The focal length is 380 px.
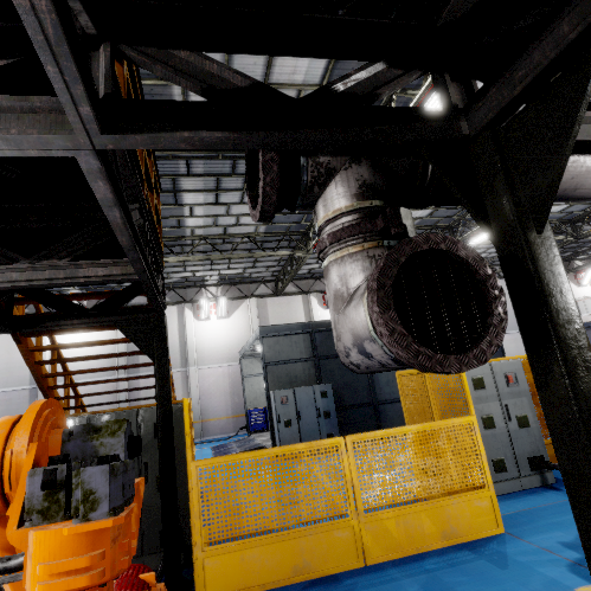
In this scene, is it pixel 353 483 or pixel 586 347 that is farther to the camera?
pixel 353 483

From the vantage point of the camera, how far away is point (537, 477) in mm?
6962

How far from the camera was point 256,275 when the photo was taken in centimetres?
2335

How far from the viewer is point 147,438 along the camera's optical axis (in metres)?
5.59

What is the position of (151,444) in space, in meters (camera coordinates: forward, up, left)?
(5.59, -2.23, 2.18)

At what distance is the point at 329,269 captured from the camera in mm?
2113

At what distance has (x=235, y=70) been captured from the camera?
1.92 meters

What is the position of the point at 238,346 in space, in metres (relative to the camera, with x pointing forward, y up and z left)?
(23.12, -3.10, 3.55)

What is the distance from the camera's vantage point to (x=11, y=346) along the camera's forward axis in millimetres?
20121

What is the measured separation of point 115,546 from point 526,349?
6.30 ft

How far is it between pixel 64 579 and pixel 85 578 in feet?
0.16

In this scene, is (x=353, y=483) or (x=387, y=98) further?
(x=387, y=98)

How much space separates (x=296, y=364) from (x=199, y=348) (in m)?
10.4

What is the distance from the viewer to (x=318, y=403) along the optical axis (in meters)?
13.1

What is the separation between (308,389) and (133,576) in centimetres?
1109

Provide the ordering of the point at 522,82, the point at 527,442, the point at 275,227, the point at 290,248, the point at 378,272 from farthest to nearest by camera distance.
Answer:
the point at 290,248 > the point at 275,227 > the point at 527,442 > the point at 522,82 > the point at 378,272

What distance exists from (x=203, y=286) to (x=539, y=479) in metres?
19.8

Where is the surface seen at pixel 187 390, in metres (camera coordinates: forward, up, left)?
(21.77, -5.49, 6.33)

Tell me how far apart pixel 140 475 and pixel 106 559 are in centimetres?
524

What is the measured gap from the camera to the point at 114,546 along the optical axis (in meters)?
0.99

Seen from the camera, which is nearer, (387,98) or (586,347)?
(586,347)

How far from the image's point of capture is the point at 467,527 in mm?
5161

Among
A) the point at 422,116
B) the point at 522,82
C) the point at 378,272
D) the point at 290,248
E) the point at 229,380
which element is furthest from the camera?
the point at 229,380
